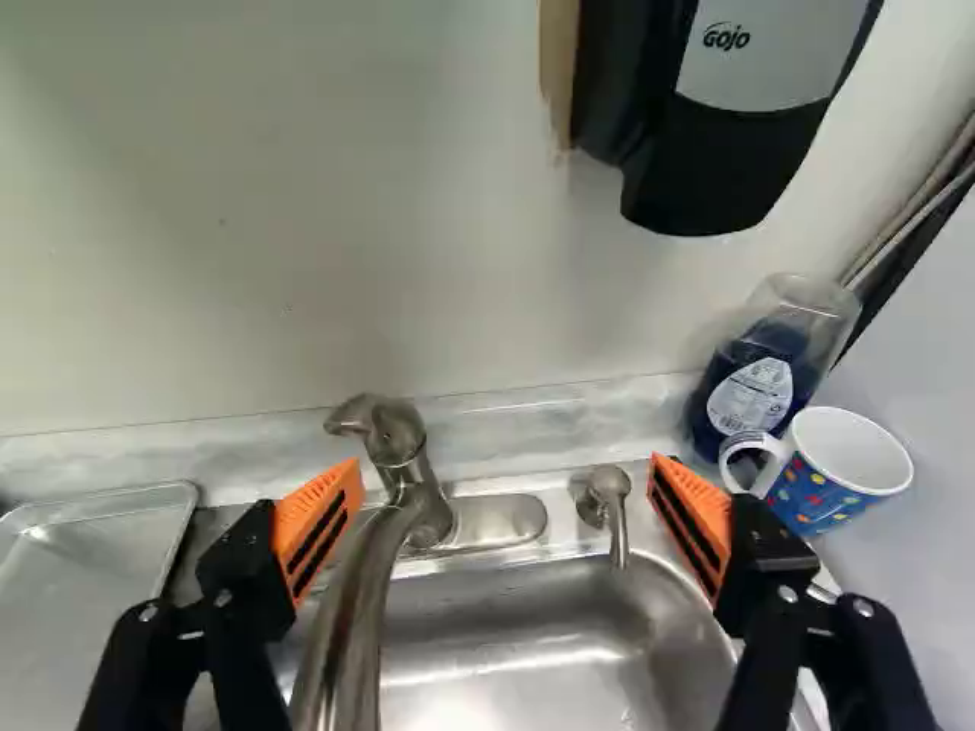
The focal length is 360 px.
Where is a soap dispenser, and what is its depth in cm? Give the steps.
Position in the image: (716, 168)
Edges: (573, 118), (823, 118)
Size in pixels = 823 − 573 = 250 px
Real size ≈ 13.0 cm
Distance = focal length × real size ÷ size in pixels = 360 × 13.0 ÷ 250 = 18.7 cm
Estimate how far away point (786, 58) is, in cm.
15.1
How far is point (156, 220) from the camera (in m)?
0.251
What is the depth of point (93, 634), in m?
0.327
